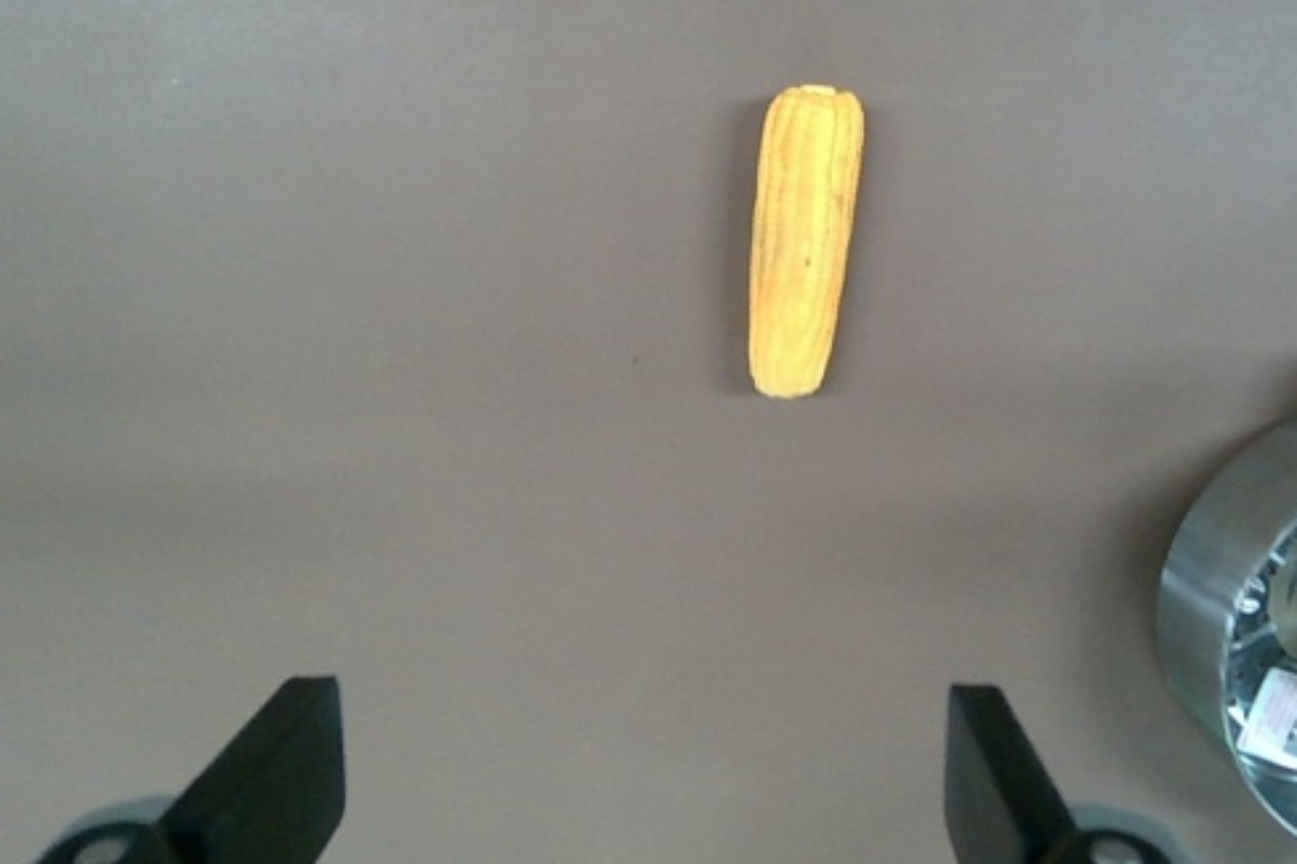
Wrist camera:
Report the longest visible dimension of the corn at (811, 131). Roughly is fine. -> 6 inches
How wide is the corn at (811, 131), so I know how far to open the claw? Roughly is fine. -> 2 inches
